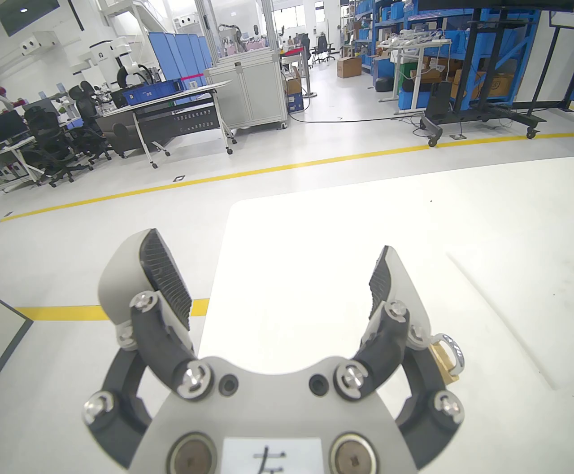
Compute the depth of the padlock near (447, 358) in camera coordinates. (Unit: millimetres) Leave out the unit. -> 212
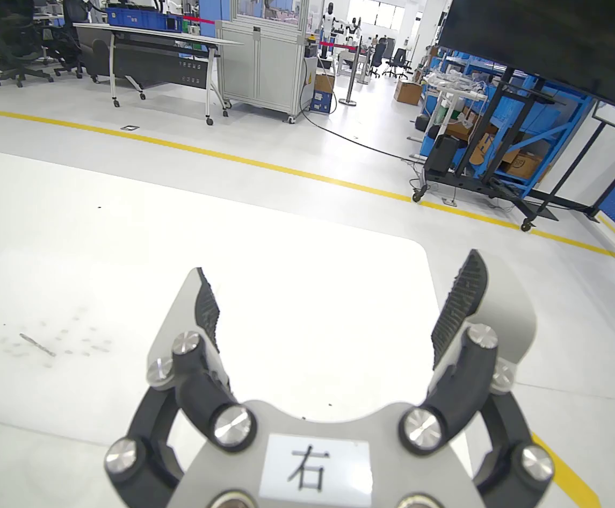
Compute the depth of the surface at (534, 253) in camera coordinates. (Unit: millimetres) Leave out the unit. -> 1642
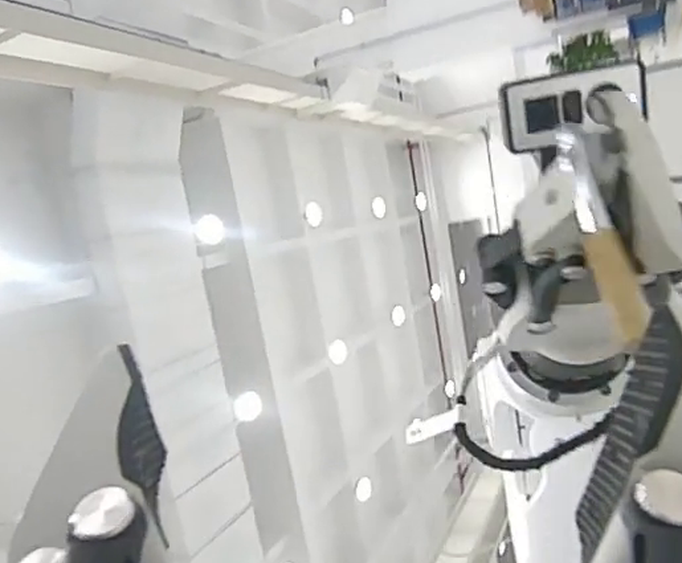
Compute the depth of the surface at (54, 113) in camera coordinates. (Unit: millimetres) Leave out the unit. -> 4126
